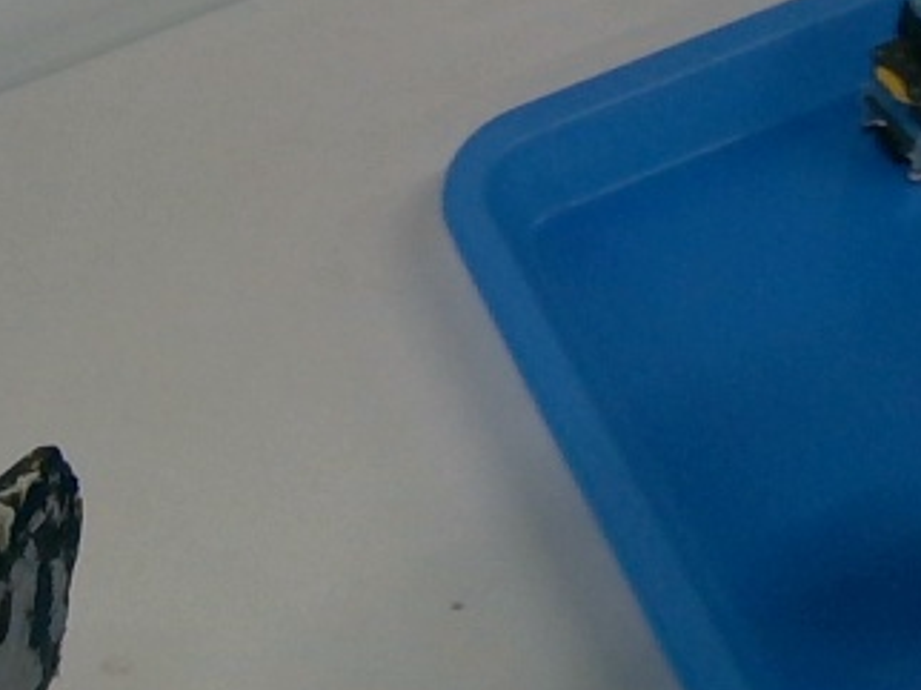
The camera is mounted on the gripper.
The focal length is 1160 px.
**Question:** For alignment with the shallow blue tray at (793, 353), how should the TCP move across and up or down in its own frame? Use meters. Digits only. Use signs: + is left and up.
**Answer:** -0.088, -0.130

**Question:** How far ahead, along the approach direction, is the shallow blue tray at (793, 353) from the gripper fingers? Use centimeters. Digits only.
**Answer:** 19.4

